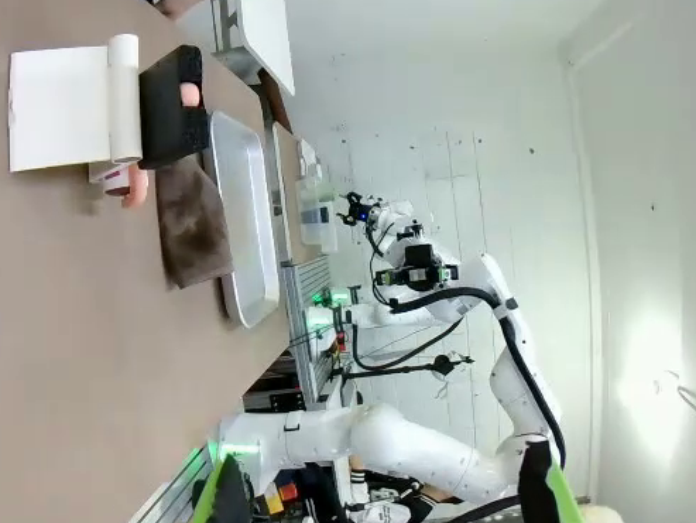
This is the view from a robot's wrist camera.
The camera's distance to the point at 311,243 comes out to 254 centimetres.
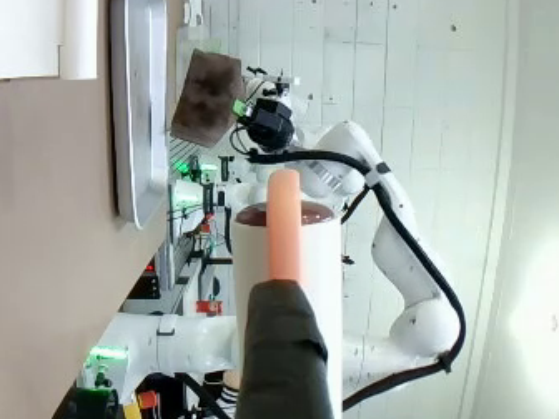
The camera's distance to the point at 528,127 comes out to 356 centimetres.
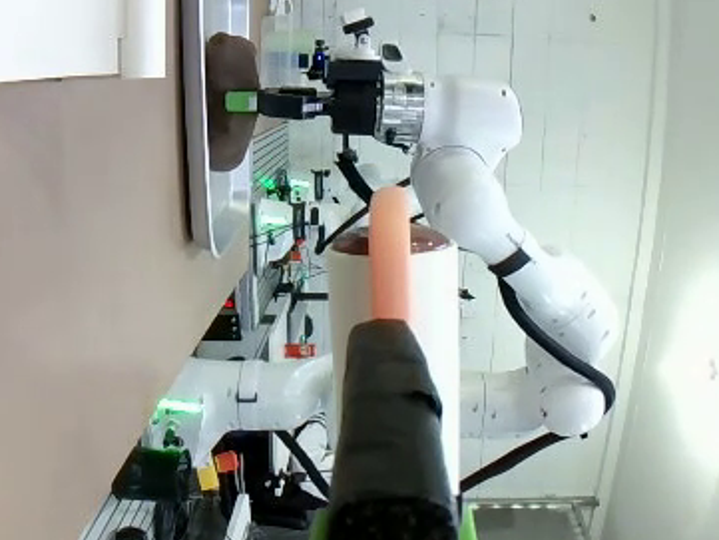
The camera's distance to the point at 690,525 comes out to 317 centimetres.
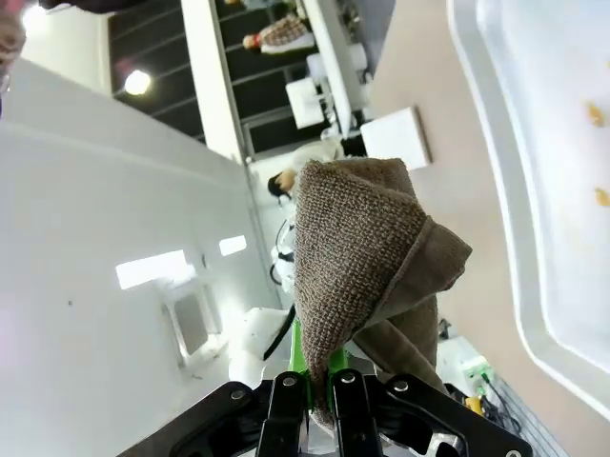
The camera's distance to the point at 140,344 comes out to 222 centimetres.
